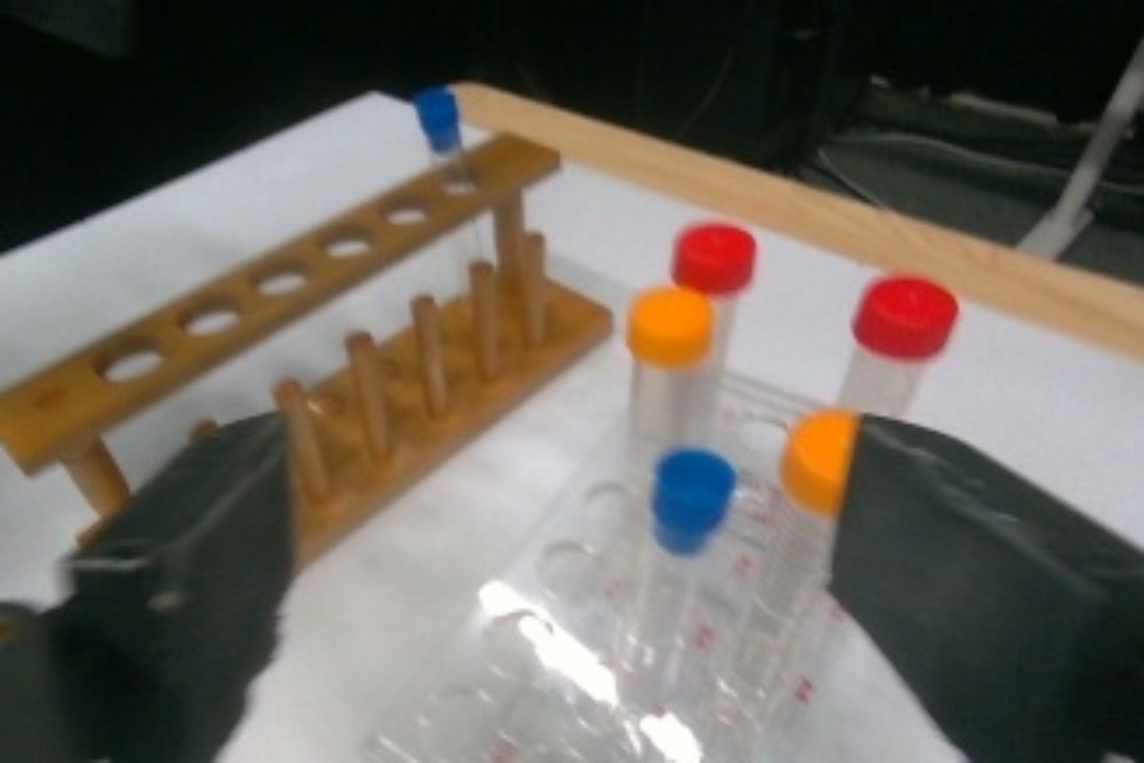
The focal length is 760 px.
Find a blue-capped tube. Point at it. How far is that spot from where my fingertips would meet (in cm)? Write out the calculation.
Where the fingertips would meet: pixel (548, 463), depth ≈ 11.2 cm
Blue-capped tube: pixel (690, 491), depth ≈ 15.3 cm
Ahead = object depth − fingertip depth = 15.3 − 11.2 = 4.1 cm
Right of the fingertips ≈ 3.2 cm
Down from the fingertips ≈ 0.8 cm
Straight-line distance = √(ahead² + right² + down²) = √(4.1² + 3.2² + 0.8²) = 5.3 cm
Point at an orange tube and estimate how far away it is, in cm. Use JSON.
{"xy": [816, 460], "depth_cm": 15.1}
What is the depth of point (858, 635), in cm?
25.1
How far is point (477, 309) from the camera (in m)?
0.304
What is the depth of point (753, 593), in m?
0.189
